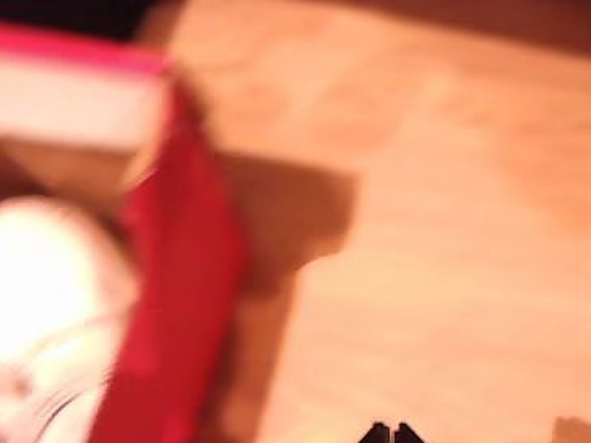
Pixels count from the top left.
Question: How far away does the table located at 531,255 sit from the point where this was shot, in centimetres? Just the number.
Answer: 29.2

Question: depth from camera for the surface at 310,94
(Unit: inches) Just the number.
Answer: 13.7

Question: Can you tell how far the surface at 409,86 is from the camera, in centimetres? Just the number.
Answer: 34.3

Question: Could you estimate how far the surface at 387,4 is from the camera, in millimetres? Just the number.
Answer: 369

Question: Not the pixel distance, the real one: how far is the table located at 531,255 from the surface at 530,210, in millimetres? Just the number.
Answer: 21

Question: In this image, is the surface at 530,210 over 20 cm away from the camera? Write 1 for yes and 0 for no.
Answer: 1

